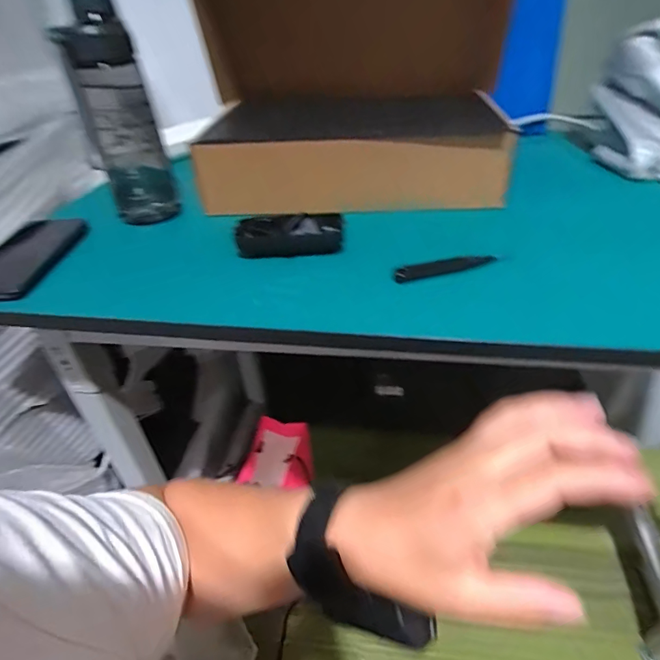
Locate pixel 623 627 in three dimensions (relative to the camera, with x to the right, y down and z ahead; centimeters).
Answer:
(54.9, 55.6, 82.6)

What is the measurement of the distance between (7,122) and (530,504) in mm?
843

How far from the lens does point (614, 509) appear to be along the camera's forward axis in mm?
1018

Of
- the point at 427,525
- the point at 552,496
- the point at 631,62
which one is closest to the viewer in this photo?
the point at 552,496

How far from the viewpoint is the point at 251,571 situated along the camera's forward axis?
0.272 m

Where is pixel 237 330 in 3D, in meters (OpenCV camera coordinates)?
(-0.076, 0.001, 0.377)

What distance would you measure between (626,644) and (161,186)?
3.621ft

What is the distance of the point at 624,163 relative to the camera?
22.97 inches

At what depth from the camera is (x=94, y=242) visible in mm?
608

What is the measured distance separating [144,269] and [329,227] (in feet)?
0.984

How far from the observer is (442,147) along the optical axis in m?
0.510

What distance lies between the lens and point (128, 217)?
1.949 feet

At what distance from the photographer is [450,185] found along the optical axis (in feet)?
1.773

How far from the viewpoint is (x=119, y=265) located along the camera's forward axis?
63.4 centimetres

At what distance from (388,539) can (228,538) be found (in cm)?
10.8

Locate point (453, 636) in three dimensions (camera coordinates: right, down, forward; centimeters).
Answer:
(23.1, 57.1, 82.9)

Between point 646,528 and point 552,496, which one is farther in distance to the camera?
point 646,528

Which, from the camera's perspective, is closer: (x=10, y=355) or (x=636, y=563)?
(x=10, y=355)

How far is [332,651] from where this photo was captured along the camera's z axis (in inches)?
32.54

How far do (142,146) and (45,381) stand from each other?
35.5 centimetres

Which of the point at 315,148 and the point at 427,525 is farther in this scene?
the point at 315,148

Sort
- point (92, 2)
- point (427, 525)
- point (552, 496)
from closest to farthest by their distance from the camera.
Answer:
1. point (552, 496)
2. point (427, 525)
3. point (92, 2)

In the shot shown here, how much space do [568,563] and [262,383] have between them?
798mm
